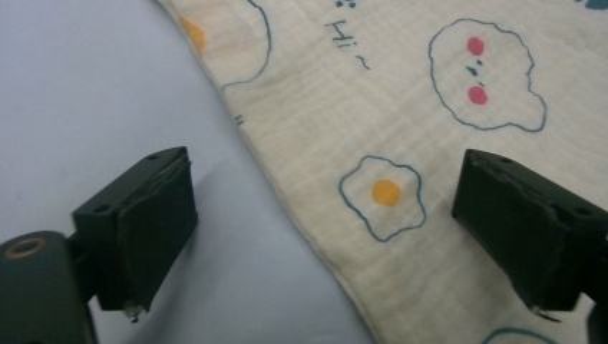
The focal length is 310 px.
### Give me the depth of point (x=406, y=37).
That's 13.8 cm.

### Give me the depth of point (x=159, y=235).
That's 7.2 cm.

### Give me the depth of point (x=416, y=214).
That's 9.5 cm.

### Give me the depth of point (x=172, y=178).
That's 7.8 cm.

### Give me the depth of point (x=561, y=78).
That's 13.5 cm.

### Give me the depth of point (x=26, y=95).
That's 11.6 cm.

